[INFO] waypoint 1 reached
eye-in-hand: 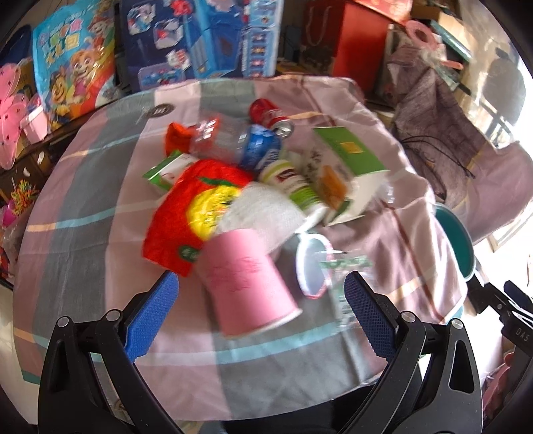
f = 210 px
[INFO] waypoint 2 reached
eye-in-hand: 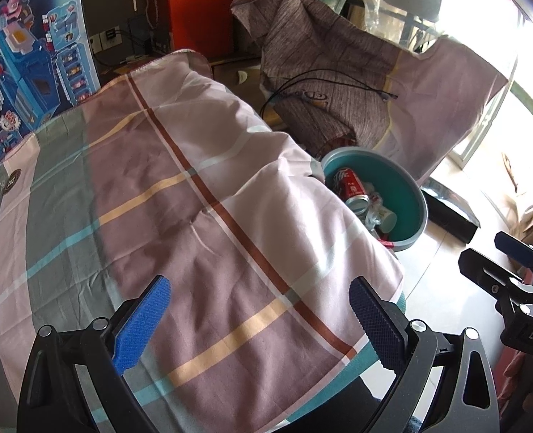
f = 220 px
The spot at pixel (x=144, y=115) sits 32.9 centimetres from the camera.
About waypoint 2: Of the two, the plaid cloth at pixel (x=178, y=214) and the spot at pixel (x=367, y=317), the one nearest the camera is the spot at pixel (x=367, y=317).
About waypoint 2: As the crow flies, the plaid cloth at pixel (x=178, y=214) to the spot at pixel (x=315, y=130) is 36.3 centimetres.
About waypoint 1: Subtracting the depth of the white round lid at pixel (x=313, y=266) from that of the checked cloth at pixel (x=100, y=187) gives 6.1 centimetres.
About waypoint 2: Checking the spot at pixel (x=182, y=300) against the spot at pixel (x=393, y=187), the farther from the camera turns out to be the spot at pixel (x=393, y=187).
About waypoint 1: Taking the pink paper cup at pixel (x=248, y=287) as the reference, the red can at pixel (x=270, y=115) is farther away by 18.9 centimetres.
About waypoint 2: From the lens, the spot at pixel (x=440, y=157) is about 47.3 centimetres away.
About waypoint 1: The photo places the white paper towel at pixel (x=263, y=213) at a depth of 22.2 centimetres.
